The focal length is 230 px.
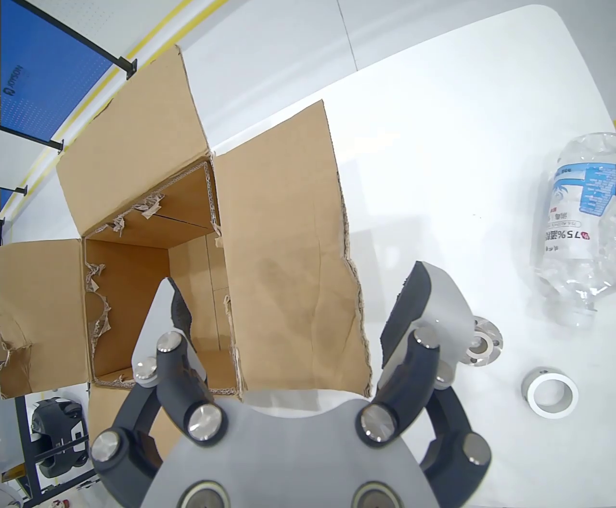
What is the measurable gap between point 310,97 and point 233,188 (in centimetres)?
26.8

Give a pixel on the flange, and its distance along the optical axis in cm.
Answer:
[484,343], 24.7 cm

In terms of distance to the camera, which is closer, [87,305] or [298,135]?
[298,135]

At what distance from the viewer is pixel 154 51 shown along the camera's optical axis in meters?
1.65

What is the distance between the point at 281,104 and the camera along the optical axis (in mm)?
1107

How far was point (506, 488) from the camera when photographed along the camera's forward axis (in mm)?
242

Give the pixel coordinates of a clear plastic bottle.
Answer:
(575, 240)

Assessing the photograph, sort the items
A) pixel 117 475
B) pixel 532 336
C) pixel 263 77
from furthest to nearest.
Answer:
pixel 263 77
pixel 532 336
pixel 117 475

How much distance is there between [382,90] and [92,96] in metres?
2.85

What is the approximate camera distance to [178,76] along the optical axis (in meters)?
0.23

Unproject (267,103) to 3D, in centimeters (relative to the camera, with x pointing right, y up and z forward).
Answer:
(-16.5, 78.6, 114.6)

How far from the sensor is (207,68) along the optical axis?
138.1cm

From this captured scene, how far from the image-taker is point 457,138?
10.93 inches

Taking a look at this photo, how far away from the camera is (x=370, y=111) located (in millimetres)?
328

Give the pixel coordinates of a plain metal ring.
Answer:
(548,389)

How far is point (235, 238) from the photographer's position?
217 mm

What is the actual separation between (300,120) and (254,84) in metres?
1.32

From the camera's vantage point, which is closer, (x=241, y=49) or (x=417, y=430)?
(x=417, y=430)

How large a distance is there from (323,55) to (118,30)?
165.3cm

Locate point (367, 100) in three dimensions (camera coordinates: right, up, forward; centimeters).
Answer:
(10.0, 23.4, 33.1)
